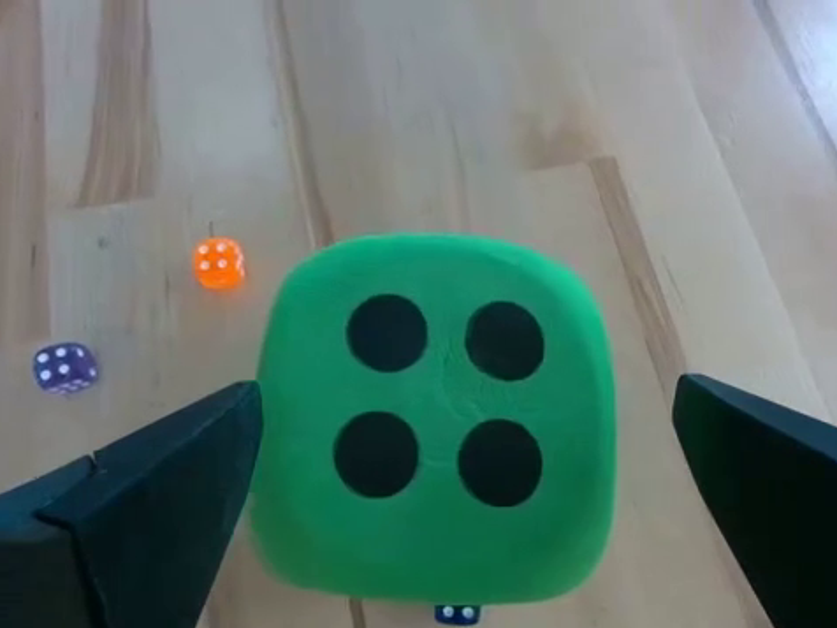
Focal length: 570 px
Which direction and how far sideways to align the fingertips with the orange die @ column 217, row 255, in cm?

Left: 8.3 centimetres

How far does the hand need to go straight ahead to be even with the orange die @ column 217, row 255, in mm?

95 millimetres

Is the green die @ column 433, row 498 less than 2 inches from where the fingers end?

Yes

